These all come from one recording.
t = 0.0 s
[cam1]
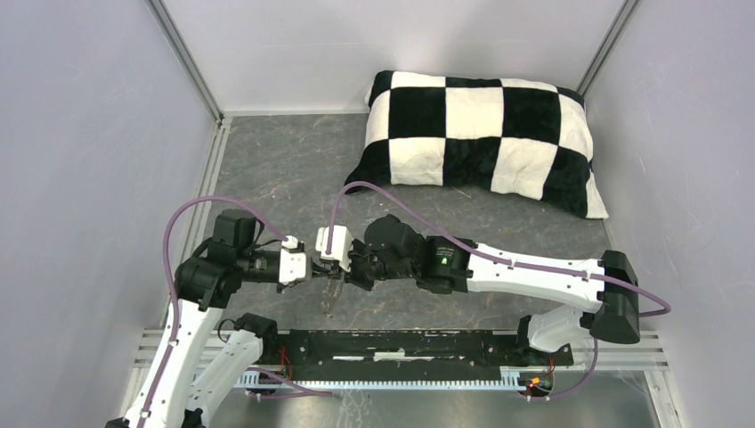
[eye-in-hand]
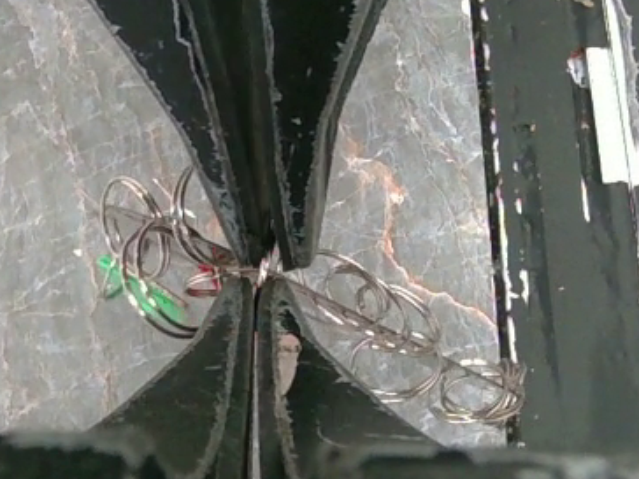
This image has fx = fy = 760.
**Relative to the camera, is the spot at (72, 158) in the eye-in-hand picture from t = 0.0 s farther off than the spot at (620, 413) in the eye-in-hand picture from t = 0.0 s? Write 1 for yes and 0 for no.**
1

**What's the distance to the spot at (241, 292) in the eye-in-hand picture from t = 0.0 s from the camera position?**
Estimated at 13.9 cm.

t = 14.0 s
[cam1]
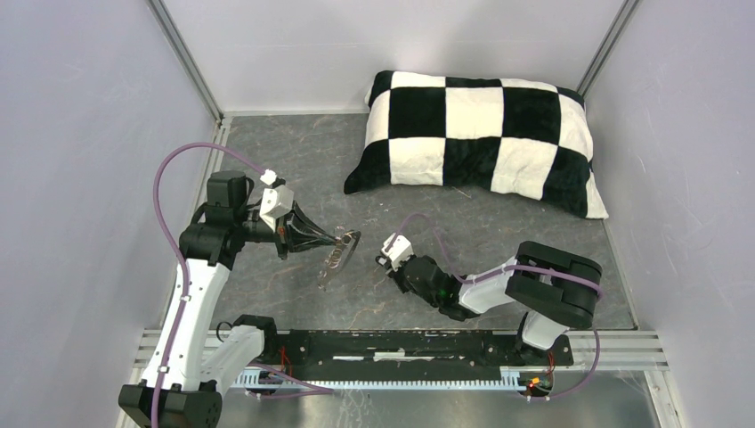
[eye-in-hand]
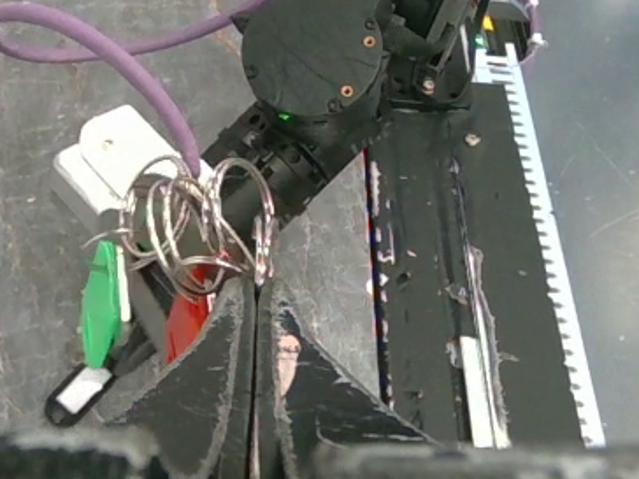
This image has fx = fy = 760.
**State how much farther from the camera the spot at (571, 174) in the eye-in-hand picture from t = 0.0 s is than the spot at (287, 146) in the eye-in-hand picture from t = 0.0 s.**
Close to 25.5 cm.

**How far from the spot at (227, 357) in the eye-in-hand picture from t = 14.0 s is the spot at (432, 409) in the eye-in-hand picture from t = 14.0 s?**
approx 36.5 cm

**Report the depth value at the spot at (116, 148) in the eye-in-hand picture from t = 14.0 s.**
The spot at (116, 148) in the eye-in-hand picture from t = 14.0 s sits about 28.9 cm away.

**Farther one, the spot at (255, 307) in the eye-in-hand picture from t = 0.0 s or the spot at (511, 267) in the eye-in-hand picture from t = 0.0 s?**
The spot at (511, 267) in the eye-in-hand picture from t = 0.0 s is the more distant one.

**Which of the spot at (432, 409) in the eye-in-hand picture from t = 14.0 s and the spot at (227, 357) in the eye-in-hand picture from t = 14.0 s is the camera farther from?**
The spot at (432, 409) in the eye-in-hand picture from t = 14.0 s is further.

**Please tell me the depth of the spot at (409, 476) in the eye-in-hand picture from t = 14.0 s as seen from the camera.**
That's 3.4 cm.

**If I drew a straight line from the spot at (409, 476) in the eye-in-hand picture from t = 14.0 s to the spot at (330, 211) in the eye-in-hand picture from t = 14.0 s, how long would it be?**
Straight line: 48.3 cm.

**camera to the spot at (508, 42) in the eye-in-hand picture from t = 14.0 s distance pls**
The spot at (508, 42) in the eye-in-hand picture from t = 14.0 s sits about 63.1 cm away.

